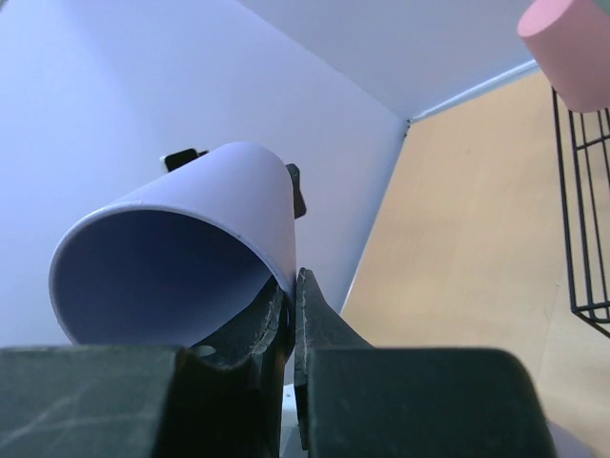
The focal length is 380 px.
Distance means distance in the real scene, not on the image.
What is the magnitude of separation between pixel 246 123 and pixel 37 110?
1.373 feet

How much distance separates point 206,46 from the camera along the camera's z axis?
862mm

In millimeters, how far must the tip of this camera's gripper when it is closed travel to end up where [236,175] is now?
49

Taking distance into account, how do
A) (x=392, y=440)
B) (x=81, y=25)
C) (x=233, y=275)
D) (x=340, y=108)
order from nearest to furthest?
(x=392, y=440) → (x=233, y=275) → (x=81, y=25) → (x=340, y=108)

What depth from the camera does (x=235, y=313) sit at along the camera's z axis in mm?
181

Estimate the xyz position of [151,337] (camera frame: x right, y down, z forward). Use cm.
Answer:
(-6.4, 4.3, 15.3)

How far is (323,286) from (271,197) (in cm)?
84.7

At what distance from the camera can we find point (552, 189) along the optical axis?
23.46 inches

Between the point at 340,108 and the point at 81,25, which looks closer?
the point at 81,25

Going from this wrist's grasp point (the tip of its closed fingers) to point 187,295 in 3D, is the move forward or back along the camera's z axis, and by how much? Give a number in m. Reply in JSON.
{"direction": "forward", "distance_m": 0.032}

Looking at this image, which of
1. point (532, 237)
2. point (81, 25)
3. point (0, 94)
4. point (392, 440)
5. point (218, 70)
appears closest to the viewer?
point (392, 440)

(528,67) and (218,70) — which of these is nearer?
(528,67)

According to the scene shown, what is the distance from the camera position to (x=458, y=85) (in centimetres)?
89.3

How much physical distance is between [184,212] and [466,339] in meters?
0.607

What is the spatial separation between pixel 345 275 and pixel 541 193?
1.727 feet

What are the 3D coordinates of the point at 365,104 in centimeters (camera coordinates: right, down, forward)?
(16.5, -35.7, 105.6)

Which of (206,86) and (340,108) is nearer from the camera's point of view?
(206,86)

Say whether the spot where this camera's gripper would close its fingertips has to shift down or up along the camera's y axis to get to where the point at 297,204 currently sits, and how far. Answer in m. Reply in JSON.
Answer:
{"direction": "up", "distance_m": 0.048}

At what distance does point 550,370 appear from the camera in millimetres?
484

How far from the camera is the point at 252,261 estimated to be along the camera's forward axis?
20.9cm

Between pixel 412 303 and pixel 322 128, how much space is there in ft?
1.683

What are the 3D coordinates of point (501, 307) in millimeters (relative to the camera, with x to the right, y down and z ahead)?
(303, 118, 581)

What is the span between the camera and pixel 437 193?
834mm

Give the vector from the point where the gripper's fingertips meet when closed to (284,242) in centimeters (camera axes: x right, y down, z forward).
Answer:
(-0.3, -1.5, -1.0)

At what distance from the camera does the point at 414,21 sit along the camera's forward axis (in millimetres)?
776

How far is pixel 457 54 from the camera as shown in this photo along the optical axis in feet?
2.675

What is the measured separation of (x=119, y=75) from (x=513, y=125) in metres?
0.805
